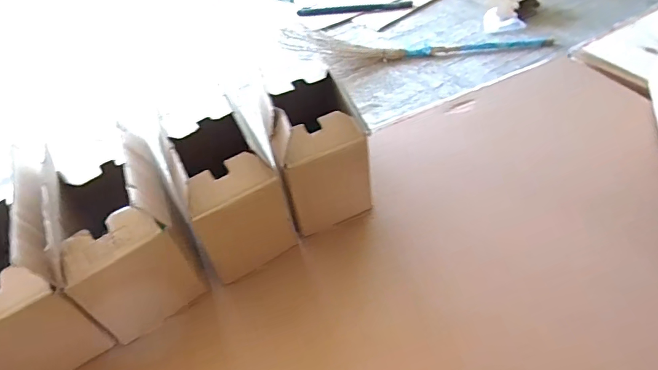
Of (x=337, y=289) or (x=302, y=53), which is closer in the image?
(x=337, y=289)

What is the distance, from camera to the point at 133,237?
538 millimetres

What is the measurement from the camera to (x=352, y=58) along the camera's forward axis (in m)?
2.461

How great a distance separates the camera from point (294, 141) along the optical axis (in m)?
0.603

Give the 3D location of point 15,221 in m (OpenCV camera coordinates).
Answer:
(-0.359, 0.042, 0.503)

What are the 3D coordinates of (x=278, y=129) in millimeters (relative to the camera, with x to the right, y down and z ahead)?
(-70, -77, 608)

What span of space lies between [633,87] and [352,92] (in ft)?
5.232

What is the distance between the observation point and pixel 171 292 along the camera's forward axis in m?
0.615

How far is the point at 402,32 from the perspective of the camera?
2.736 meters

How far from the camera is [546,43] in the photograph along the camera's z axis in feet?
8.003

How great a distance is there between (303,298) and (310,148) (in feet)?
0.821

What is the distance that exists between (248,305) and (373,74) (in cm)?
192.5

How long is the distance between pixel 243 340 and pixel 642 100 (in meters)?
0.835

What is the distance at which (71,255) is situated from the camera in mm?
527

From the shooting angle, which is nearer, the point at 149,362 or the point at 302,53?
the point at 149,362

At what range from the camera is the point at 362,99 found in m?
2.297

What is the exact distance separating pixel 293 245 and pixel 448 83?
1.836 meters

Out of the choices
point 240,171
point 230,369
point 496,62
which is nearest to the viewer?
point 240,171

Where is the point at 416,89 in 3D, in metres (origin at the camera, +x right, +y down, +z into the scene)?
(0.451, -0.493, 2.265)

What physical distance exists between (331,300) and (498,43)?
7.475ft

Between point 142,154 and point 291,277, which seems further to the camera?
point 291,277

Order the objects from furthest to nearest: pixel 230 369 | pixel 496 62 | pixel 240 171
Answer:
pixel 496 62, pixel 230 369, pixel 240 171

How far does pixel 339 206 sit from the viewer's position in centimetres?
70.8
